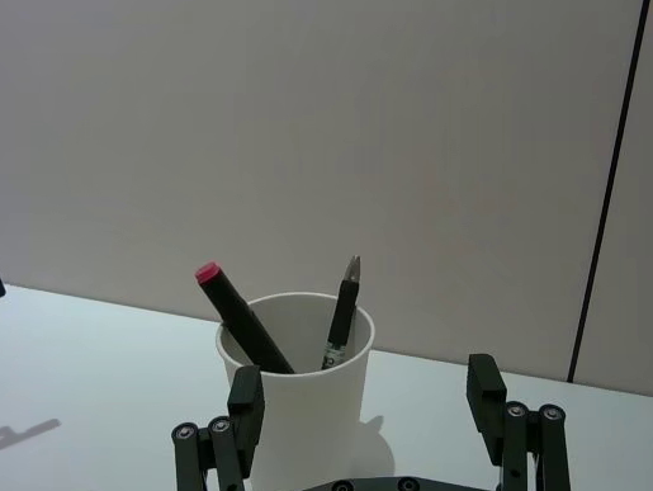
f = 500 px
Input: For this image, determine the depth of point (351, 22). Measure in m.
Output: Close to 0.37 m.
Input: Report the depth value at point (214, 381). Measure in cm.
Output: Close to 43 cm.
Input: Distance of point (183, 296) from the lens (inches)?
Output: Its depth is about 20 in.
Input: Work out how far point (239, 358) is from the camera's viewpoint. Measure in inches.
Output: Around 12 in.
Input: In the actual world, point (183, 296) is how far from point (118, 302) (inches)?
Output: I'd say 3 in.
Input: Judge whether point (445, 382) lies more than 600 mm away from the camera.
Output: Nope
